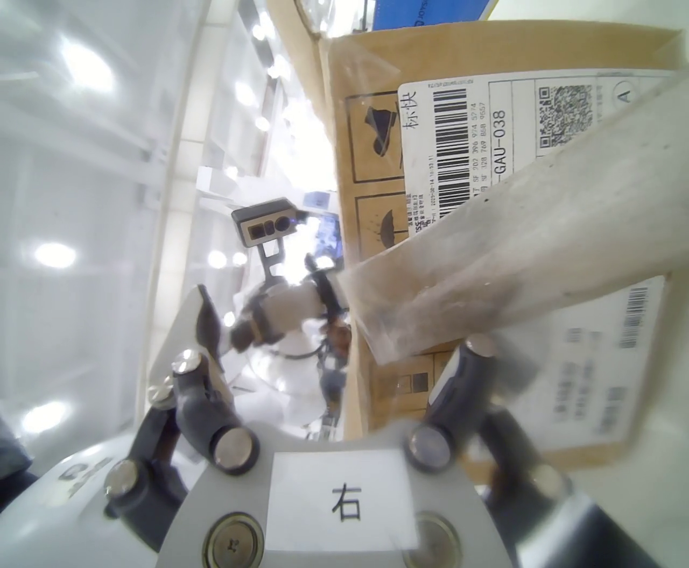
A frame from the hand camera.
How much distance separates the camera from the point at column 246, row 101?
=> approx. 222.3 inches
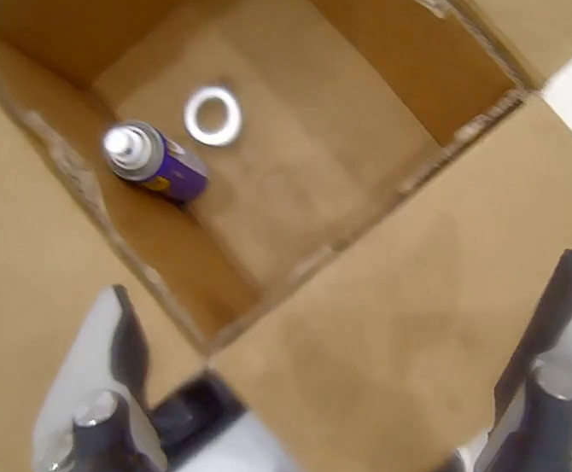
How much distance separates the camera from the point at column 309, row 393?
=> approx. 8.2 inches
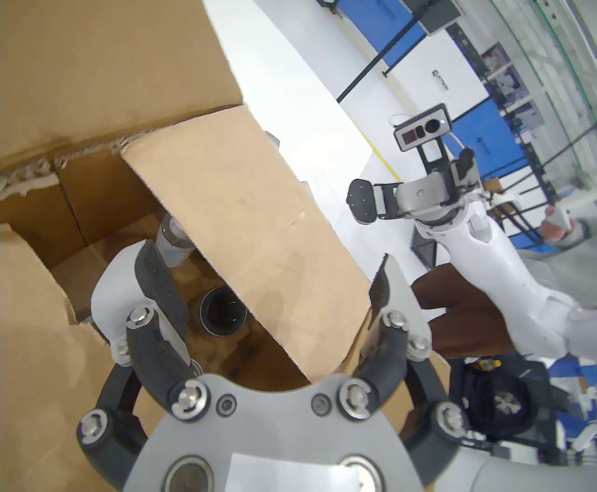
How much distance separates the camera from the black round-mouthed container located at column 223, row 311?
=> approx. 9.9 inches
